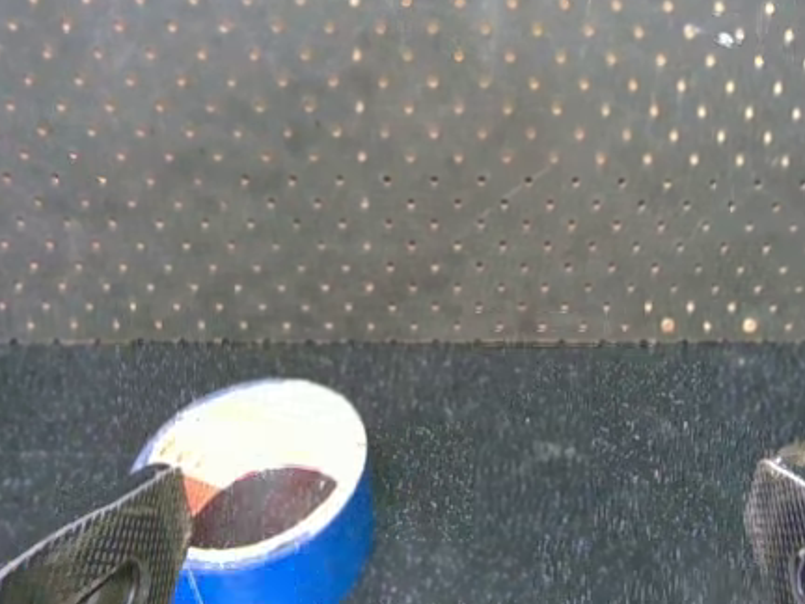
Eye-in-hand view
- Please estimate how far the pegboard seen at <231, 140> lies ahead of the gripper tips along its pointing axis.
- approximately 0.243 m
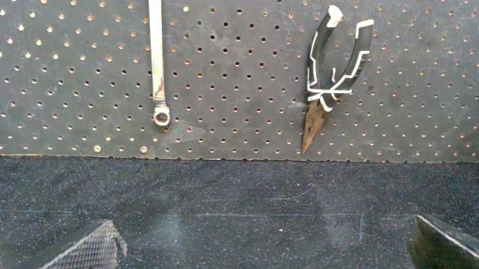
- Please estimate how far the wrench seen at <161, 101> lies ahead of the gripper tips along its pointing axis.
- approximately 0.230 m
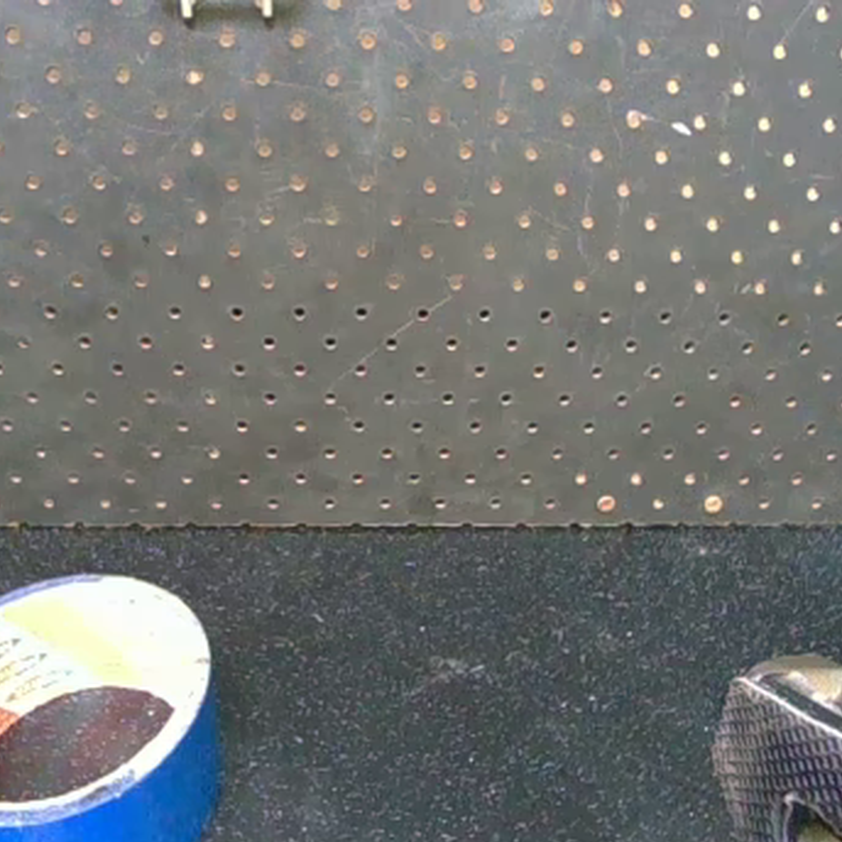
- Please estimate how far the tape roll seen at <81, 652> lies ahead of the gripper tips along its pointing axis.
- approximately 0.130 m
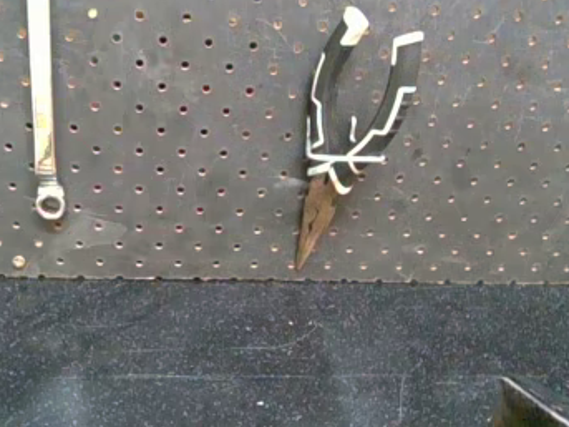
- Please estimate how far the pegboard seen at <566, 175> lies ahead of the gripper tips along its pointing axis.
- approximately 0.279 m
